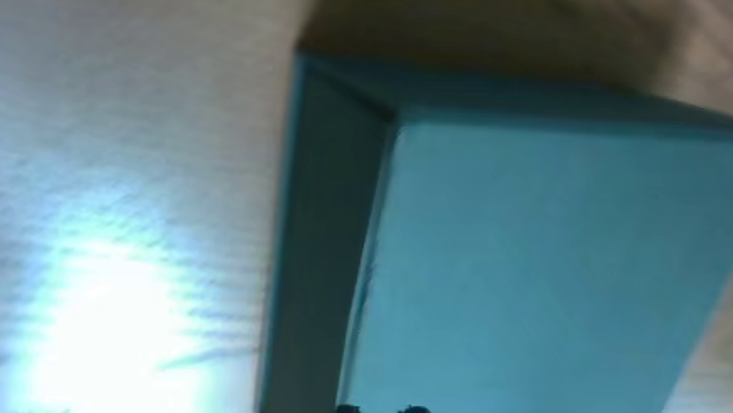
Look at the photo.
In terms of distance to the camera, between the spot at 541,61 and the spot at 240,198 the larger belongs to the spot at 541,61.
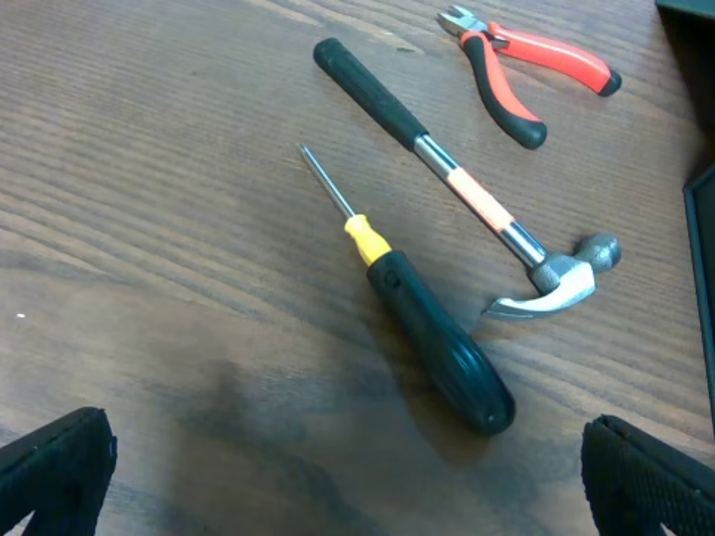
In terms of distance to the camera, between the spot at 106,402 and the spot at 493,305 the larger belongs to the spot at 493,305.
